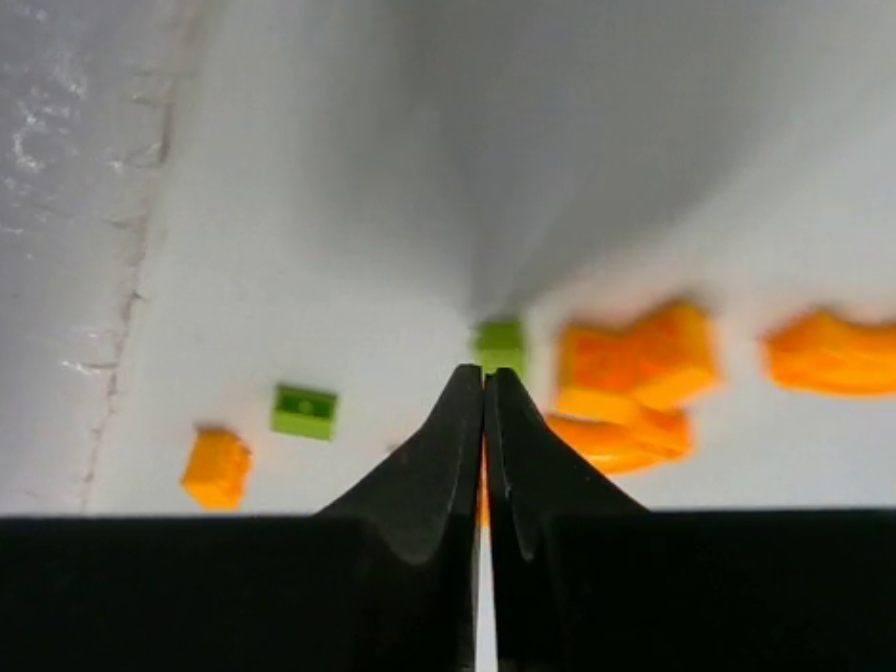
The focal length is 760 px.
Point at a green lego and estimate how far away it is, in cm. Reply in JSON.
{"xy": [305, 412], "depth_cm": 18.5}
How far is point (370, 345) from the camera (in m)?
0.170
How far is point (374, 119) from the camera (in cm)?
12.1
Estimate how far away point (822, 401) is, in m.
0.174
